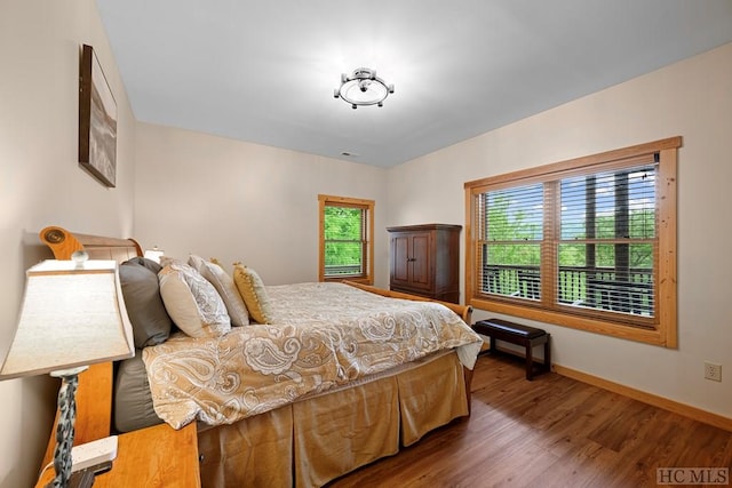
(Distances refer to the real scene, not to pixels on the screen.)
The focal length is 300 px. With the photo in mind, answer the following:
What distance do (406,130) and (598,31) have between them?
79.5 inches

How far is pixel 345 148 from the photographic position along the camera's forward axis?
172 inches

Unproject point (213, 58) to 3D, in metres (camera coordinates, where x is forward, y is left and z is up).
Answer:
(2.31, 1.18, 1.43)

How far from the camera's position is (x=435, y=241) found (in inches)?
152

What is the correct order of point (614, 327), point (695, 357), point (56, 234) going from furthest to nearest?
1. point (614, 327)
2. point (695, 357)
3. point (56, 234)

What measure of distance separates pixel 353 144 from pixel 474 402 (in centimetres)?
340

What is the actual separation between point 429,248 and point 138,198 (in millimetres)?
3525

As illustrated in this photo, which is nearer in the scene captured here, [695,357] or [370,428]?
[370,428]

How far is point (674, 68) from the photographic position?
239 centimetres

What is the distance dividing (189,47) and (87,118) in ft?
3.35

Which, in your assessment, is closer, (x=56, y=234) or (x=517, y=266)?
(x=56, y=234)

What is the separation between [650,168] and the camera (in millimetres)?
2590

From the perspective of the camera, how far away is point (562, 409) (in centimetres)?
240

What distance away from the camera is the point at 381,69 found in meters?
2.44

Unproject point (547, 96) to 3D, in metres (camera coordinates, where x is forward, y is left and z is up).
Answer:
(2.88, -1.75, 1.42)

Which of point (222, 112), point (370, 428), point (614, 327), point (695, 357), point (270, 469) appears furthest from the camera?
point (222, 112)

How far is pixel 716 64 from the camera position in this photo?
2201 millimetres

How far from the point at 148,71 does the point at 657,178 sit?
4.35 m

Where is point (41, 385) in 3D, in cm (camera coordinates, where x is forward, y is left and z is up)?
(106, 115, -50)

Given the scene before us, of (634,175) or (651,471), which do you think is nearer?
(651,471)

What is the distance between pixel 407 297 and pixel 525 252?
173cm

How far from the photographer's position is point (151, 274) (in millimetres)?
1521

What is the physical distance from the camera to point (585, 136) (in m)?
2.92
